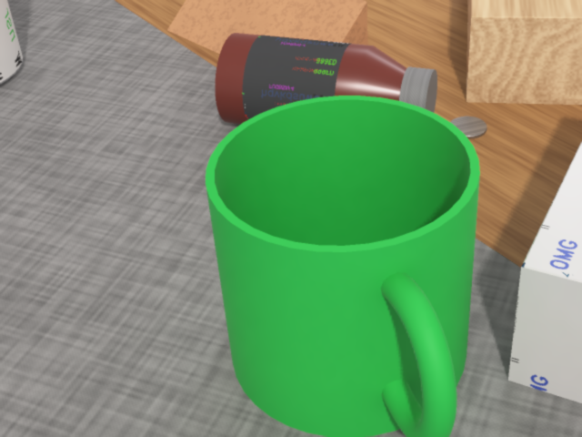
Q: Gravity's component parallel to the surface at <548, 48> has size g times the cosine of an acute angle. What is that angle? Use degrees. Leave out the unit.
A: 0
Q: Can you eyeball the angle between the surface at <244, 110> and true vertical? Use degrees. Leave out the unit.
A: 11
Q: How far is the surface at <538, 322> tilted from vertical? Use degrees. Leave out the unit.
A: 0
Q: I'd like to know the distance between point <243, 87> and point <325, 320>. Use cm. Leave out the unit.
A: 19.9
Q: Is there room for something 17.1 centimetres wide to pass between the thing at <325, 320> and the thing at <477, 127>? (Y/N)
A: N
